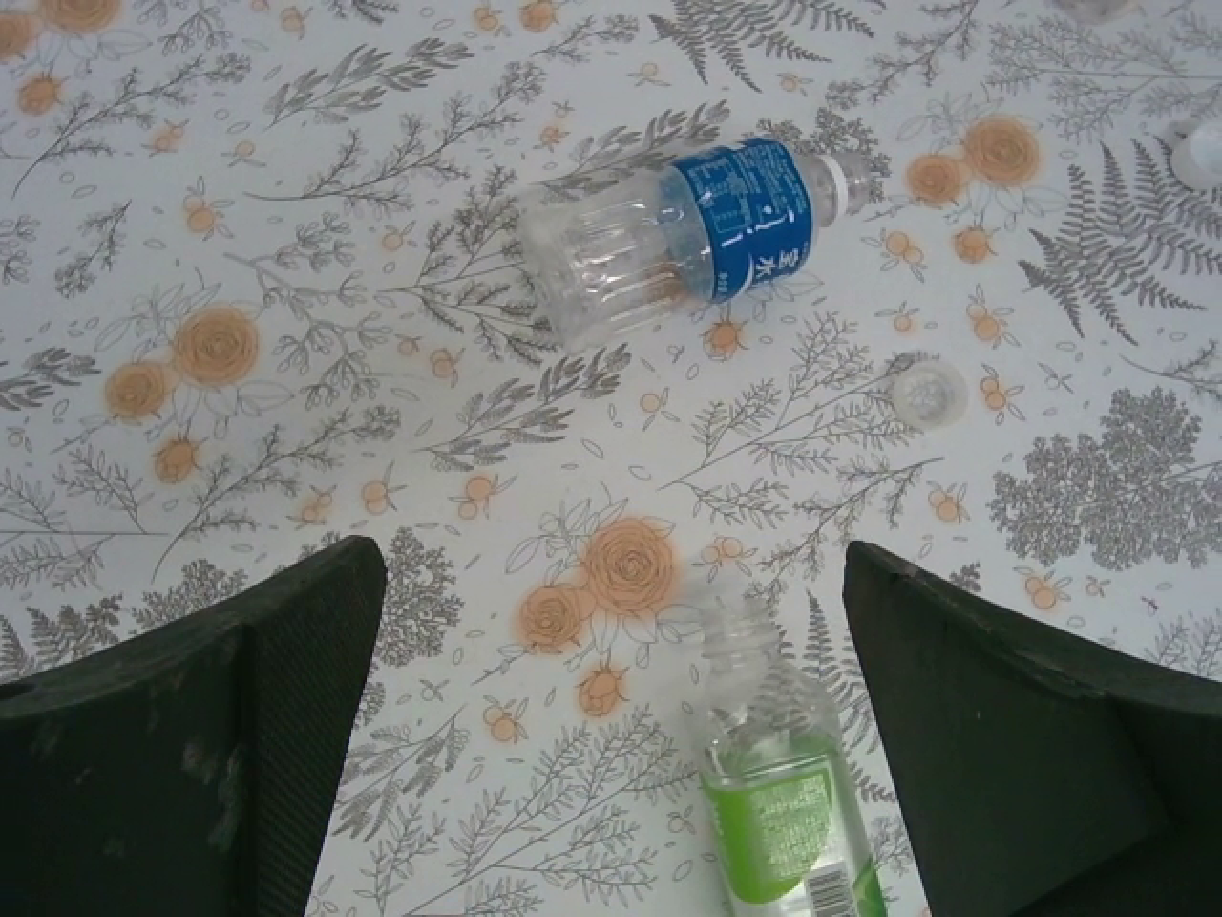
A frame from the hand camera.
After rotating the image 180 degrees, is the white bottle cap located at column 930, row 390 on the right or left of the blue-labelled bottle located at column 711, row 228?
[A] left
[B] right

A

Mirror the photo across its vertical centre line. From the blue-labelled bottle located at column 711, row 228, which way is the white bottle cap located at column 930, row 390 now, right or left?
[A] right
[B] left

B

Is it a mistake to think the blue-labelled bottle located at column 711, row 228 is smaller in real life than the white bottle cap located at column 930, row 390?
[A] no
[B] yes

B

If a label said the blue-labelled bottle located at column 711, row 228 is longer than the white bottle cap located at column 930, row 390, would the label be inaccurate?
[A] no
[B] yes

A

